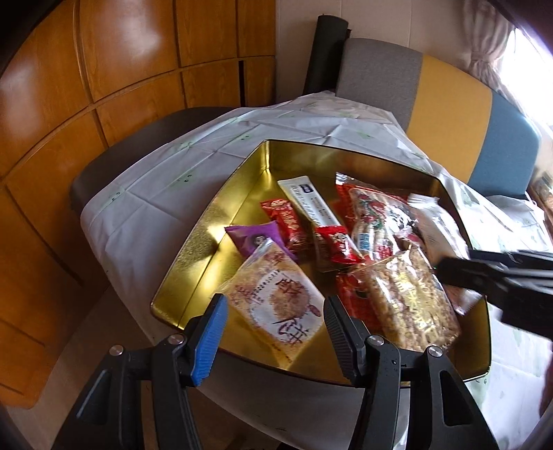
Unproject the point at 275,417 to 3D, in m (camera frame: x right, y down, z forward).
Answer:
(0.001, 0.136, 0.123)

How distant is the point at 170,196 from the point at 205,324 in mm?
259

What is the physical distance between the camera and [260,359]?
0.153 m

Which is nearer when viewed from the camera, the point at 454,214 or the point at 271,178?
the point at 454,214

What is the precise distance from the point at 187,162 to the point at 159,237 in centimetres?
18.4

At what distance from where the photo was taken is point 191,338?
0.076m

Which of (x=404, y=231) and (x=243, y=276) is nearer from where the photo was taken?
(x=243, y=276)

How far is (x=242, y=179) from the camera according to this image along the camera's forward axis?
246 mm

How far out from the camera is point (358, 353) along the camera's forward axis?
6.8 centimetres

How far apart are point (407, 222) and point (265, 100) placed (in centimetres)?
128.9

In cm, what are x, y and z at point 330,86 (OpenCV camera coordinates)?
(28.6, -79.3, 84.6)

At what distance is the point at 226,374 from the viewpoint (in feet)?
0.477

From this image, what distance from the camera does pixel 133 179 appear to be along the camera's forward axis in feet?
1.075

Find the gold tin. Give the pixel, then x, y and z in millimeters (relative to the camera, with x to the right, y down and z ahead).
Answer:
(221, 222), at (-57, -21, 222)

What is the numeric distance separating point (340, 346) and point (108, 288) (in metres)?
1.051

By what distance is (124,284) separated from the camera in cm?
20.0

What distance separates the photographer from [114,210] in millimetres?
271
